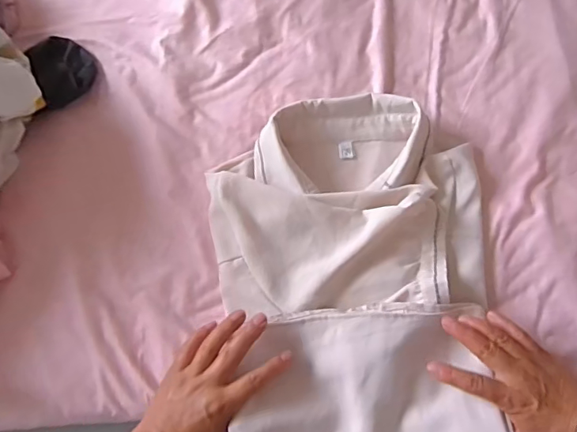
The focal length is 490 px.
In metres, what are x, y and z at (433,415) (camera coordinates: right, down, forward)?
(0.142, 0.195, 0.461)

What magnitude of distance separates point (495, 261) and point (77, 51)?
57.1cm

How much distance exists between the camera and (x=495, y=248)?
1.732 feet

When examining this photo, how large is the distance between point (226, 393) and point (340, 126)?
325 millimetres

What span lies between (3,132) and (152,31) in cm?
21.1

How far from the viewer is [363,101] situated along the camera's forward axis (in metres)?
0.58

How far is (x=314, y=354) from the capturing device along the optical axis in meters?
0.49

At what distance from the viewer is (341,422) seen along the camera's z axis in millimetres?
475

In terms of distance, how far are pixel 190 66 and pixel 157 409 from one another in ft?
1.30

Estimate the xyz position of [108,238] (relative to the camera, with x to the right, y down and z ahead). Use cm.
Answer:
(-19.9, 2.7, 58.1)

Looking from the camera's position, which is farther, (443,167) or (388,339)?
(443,167)

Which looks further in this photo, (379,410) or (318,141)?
(318,141)

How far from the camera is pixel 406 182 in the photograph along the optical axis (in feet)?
1.80

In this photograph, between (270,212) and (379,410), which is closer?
(379,410)

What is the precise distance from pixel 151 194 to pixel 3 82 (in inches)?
7.32

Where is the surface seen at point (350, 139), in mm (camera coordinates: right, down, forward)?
(76, -91, 585)

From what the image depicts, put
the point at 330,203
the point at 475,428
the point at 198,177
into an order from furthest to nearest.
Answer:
the point at 198,177
the point at 330,203
the point at 475,428

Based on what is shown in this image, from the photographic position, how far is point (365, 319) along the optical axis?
48.9cm

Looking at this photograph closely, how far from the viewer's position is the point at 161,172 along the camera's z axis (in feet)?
1.95

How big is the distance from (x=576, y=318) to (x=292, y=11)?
1.664 ft

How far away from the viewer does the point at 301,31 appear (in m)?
0.64

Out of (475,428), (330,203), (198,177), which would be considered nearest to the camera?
(475,428)

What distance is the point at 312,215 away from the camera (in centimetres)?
53.4
